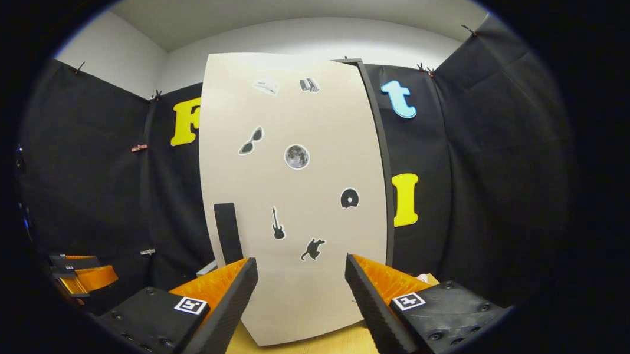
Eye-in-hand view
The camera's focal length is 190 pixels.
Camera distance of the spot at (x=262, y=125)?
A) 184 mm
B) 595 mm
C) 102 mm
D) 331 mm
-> D
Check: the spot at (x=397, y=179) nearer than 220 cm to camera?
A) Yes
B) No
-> A
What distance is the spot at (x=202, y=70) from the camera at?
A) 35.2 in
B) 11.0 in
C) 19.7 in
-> A
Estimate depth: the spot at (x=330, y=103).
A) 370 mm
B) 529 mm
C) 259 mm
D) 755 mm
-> A
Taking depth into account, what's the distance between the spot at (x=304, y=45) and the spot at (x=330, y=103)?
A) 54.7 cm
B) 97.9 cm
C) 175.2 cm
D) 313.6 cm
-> B
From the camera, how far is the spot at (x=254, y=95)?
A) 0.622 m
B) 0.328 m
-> B
